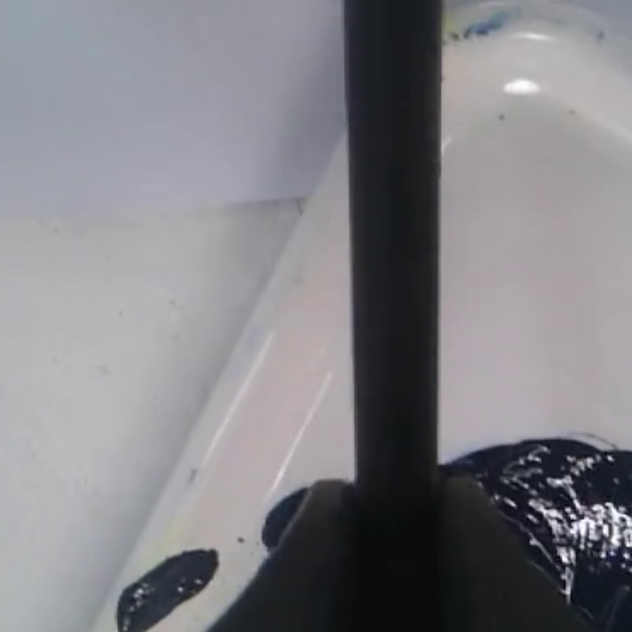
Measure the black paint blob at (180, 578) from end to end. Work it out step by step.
Actual size ≈ 2.6 cm
Edges: (117, 622), (217, 553)
Size in pixels = √((217 - 117)² + (622 - 553)²) = 121 px
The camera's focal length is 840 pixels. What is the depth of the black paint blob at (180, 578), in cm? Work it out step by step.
Depth = focal length · actual size / size in pixels = 840 · 2.6 / 121 = 18.0 cm
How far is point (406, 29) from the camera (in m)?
0.09
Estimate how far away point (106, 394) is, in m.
0.18
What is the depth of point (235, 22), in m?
0.16
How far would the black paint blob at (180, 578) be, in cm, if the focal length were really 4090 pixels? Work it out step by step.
Depth = focal length · actual size / size in pixels = 4090 · 2.6 / 121 = 87.9 cm
